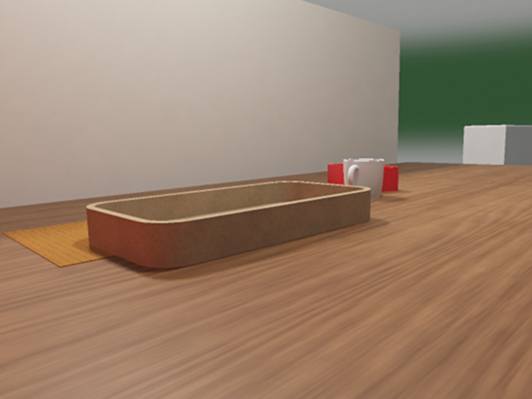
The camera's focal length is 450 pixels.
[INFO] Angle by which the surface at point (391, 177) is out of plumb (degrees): 0
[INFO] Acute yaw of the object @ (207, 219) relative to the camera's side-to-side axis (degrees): 43
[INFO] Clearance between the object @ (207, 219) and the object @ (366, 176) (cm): 10.1
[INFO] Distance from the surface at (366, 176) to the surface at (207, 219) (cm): 44.9
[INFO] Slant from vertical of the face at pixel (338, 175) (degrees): 0
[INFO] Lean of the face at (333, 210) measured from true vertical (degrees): 0
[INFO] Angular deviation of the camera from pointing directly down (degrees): 82
